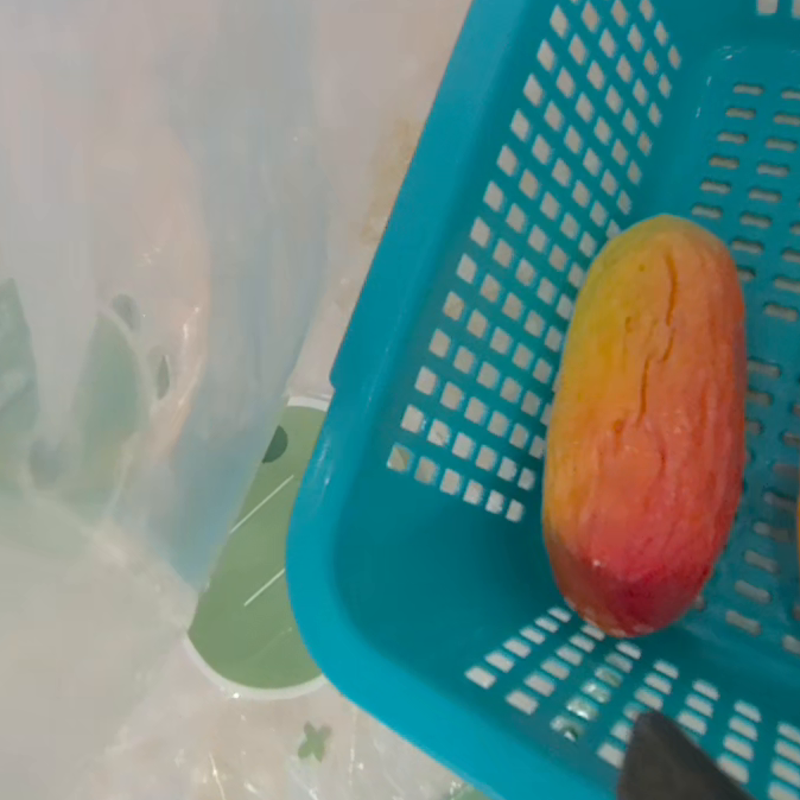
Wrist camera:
**Question:** Suppose the red-tinged mango gets flicked horizontally so it crosses the whole picture before leaving. Does it go left or right?
**Answer:** Left

**Question:** In the picture, is moving to the red-tinged mango from the centre a move towards or away from the right edge?
**Answer:** Towards

